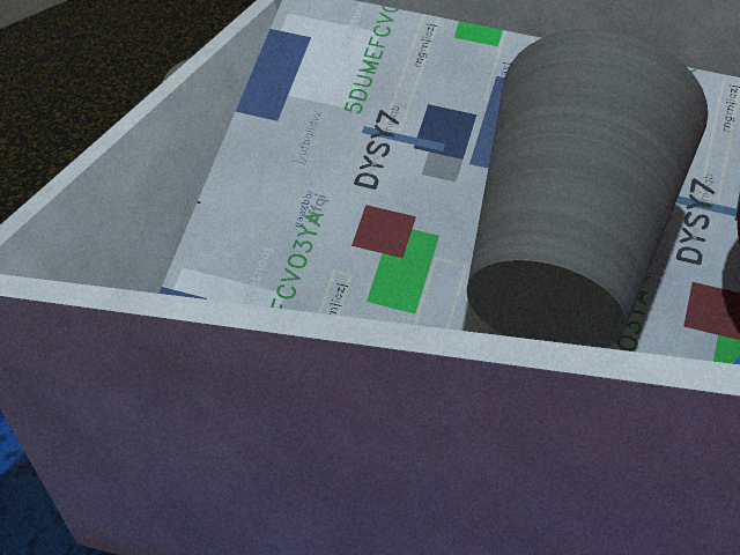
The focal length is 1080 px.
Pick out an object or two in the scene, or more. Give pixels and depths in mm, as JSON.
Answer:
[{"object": "cup", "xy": [582, 184], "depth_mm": 407}]

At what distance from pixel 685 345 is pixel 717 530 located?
0.441 ft

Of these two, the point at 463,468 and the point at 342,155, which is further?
the point at 342,155

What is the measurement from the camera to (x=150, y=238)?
572mm

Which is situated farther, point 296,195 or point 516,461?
point 296,195

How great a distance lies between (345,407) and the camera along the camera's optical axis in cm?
39.3

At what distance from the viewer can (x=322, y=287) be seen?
1.617 feet

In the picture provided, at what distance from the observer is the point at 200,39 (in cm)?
282.1

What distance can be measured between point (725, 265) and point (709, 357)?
0.05m

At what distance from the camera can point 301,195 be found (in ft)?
1.69

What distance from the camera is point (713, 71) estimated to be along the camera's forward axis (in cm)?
56.2

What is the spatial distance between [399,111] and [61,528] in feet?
0.93

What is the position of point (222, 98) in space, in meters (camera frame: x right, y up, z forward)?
(-0.084, 0.102, 0.617)

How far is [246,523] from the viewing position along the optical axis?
1.557 feet

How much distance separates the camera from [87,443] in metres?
0.49

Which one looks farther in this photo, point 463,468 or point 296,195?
point 296,195

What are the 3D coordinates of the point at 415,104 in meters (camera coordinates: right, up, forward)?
(0.023, 0.085, 0.533)

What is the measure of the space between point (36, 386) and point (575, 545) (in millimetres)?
245
